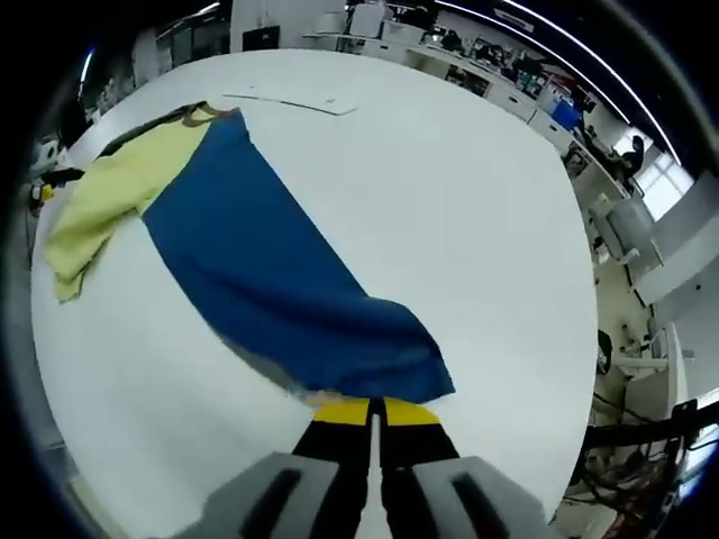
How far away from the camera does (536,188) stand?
305 mm

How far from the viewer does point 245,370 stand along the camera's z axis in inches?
4.97

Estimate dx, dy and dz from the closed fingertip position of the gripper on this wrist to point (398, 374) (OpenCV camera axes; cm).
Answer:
(0.4, -0.6, 0.1)

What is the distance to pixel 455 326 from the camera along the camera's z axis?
0.17 m

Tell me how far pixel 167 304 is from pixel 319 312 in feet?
0.40

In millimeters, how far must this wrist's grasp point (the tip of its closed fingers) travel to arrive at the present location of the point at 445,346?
53

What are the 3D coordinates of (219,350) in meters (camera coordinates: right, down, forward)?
(-0.098, 0.041, 0.127)

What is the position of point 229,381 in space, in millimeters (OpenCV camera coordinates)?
(-88, 58, 121)

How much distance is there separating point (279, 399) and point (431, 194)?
22.4 cm

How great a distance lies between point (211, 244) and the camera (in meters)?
0.15

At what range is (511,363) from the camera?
0.16m

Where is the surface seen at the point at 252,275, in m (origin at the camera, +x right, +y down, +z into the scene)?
(-0.079, -0.008, 0.143)

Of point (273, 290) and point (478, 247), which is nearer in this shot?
point (273, 290)

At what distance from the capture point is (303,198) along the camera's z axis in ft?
0.63

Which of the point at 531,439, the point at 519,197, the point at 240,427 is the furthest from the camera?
the point at 519,197

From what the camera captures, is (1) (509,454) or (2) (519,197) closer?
(1) (509,454)

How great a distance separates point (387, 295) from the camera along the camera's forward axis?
166 mm

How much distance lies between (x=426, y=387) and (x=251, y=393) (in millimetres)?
106

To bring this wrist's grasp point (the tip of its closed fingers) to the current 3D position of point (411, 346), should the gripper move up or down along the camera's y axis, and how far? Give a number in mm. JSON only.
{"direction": "up", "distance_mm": 20}

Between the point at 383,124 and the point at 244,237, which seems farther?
the point at 383,124

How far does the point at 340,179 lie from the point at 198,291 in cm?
16.1

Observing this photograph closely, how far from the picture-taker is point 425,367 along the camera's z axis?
132mm

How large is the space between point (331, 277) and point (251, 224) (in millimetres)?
82

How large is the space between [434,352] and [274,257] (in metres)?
0.12

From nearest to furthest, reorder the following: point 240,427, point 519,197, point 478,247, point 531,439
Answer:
point 240,427, point 531,439, point 478,247, point 519,197

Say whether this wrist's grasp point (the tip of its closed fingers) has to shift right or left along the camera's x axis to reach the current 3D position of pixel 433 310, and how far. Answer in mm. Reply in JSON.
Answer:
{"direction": "right", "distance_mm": 33}

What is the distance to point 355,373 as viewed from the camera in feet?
0.42
